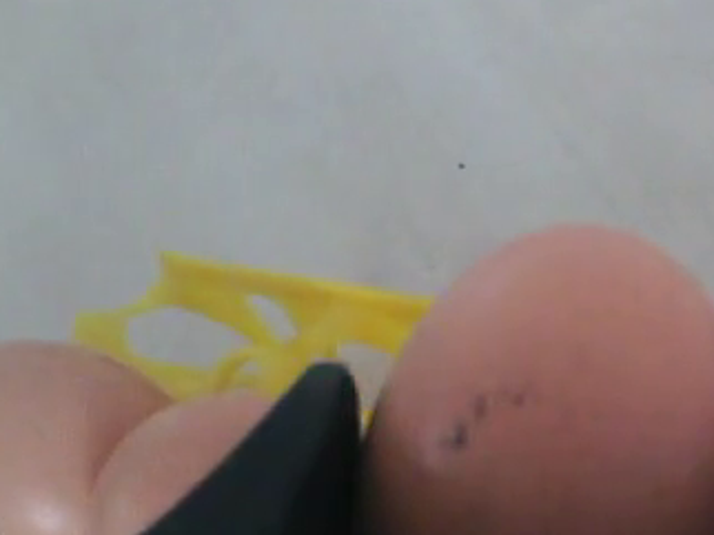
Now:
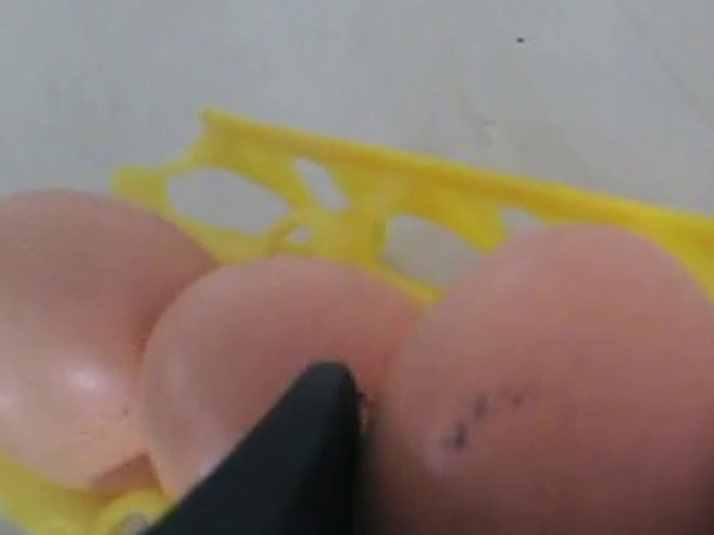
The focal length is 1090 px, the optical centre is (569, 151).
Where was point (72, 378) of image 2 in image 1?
[33, 519]
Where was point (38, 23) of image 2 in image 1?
[8, 176]
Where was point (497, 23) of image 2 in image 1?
[440, 153]
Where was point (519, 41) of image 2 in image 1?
[461, 169]
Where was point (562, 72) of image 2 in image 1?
[500, 196]
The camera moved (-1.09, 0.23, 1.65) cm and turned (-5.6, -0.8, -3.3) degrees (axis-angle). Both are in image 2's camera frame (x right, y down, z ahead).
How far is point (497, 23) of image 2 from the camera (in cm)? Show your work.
In image 1: (440, 153)
Lens distortion: small
With the camera's turn undone = (440, 153) rotated by (5.6, 0.8, 3.3) degrees = (458, 39)
Parallax in x = 458 - 497 = -39 px
Pixels from centre = 458 - 569 = -111 px
Depth = (focal length × move right - pixels from centre × move ahead) / parallax = (1090 × (-1.09) - (-111) × 1.65) / (-39) = (-1188.1 - (-183.15)) / (-39) = -1004.95 / (-39) = 25.8 cm
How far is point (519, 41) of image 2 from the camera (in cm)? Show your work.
In image 1: (461, 169)
Lens distortion: small
With the camera's turn undone = (461, 169) rotated by (5.6, 0.8, 3.3) degrees = (478, 57)
Parallax in x = 478 - 519 = -41 px
Pixels from centre = 478 - 569 = -91 px
Depth = (focal length × move right - pixels from centre × move ahead) / parallax = (1090 × (-1.09) - (-91) × 1.65) / (-41) = (-1188.1 - (-150.15)) / (-41) = -1037.95 / (-41) = 25.3 cm
